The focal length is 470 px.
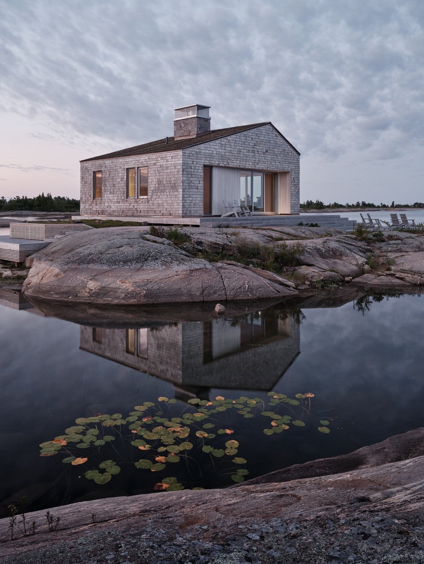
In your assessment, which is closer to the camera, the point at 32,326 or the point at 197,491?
the point at 197,491

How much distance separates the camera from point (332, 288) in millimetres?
14121

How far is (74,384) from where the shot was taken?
20.8 ft

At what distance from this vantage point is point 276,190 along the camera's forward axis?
2690 centimetres

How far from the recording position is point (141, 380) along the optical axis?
21.5 feet

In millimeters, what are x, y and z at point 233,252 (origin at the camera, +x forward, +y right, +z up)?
(15478, 706, 964)

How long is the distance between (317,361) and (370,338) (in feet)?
6.83

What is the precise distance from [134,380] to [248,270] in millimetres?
7266

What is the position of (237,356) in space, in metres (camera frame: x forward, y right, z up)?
(7.68, 0.41, -1.22)

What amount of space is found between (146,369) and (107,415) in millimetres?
1737

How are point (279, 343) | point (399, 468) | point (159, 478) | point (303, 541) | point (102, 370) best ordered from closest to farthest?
1. point (303, 541)
2. point (399, 468)
3. point (159, 478)
4. point (102, 370)
5. point (279, 343)

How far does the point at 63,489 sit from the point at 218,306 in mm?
7322

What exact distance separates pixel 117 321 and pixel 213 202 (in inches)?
568

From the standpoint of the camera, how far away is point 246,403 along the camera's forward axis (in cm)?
569

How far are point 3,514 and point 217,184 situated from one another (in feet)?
69.3

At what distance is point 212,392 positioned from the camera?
6.15 meters

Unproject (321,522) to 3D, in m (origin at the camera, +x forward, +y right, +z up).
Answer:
(2.36, 0.55, -1.21)

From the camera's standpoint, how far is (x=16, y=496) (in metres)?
3.79

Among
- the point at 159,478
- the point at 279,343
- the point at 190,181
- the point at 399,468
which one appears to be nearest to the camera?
the point at 399,468

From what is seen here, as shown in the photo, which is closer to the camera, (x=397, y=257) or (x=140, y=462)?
(x=140, y=462)

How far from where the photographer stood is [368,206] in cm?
5528

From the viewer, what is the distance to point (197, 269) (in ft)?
40.8

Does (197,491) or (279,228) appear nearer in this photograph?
(197,491)
